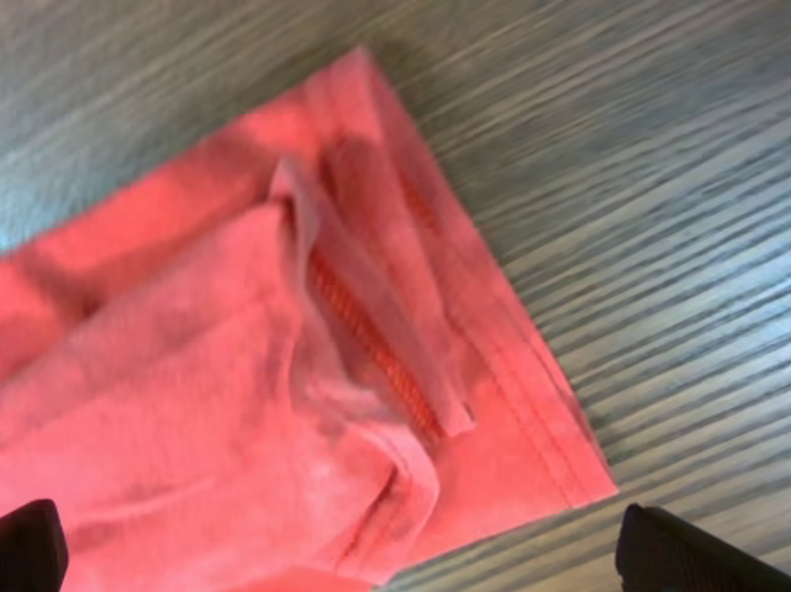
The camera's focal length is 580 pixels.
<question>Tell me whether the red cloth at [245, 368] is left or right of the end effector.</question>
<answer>Left, judging by the image.</answer>
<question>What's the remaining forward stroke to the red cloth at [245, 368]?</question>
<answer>Roughly 67 millimetres.</answer>
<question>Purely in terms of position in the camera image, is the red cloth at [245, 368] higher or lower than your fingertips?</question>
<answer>In the camera image, the red cloth at [245, 368] appears higher than the fingertips.</answer>
